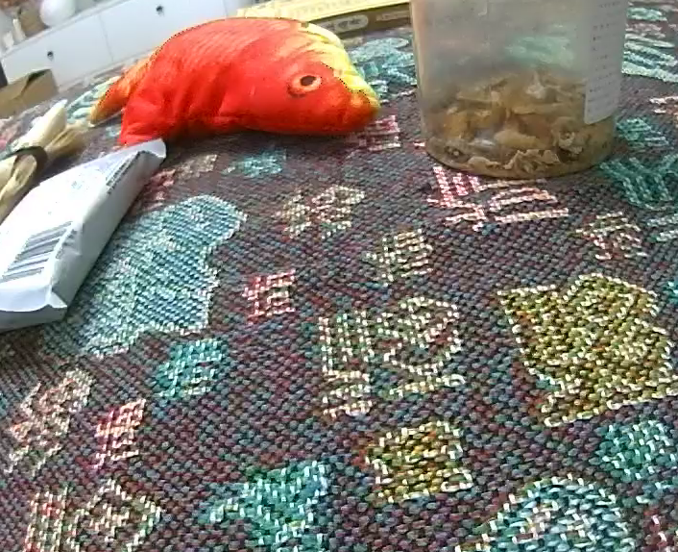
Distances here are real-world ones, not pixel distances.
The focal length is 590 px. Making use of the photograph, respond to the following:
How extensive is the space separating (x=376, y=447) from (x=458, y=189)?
0.118 meters

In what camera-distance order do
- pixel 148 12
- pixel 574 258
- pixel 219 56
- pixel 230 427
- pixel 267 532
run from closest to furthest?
pixel 267 532 < pixel 230 427 < pixel 574 258 < pixel 219 56 < pixel 148 12

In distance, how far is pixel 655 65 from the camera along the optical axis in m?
0.301

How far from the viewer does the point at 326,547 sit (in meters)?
0.121

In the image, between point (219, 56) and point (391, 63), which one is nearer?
point (219, 56)

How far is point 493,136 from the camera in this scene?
218 mm

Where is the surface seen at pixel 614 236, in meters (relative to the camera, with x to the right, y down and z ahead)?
(0.089, -0.016, 0.182)

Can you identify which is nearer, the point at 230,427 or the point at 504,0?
the point at 230,427

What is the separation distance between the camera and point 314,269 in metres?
0.199

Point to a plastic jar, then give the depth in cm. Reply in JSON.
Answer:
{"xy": [520, 26], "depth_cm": 18.8}

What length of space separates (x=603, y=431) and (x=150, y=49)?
298.3 centimetres

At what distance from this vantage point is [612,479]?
11.6 cm

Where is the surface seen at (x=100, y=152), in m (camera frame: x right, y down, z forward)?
(-0.158, -0.086, 0.363)

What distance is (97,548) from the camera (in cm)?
13.5

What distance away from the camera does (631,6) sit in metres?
0.432

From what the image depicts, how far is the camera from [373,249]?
20.0cm

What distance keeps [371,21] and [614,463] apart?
0.386 m

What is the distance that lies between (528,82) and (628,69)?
0.483 feet
